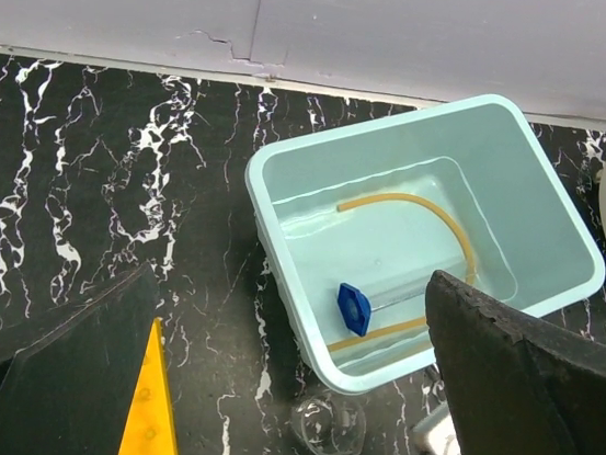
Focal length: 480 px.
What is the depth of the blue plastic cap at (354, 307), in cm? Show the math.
True size ≈ 4.9 cm
Endpoints: (354, 287), (354, 332)
Size in pixels = 332 − 287 = 45 px
Distance from the camera = focal length × true size ÷ size in pixels = 480 × 4.9 ÷ 45 = 52.3 cm
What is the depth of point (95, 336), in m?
0.106
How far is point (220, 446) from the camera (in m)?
0.448
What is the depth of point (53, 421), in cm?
8.8
